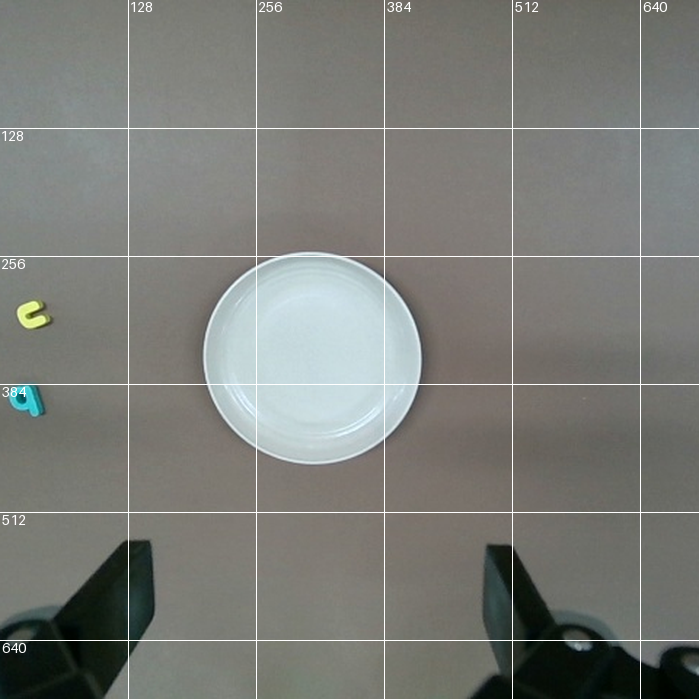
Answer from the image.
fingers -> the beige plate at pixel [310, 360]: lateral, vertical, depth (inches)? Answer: left 1.3 inches, then up 0.3 inches, then forward 14.8 inches
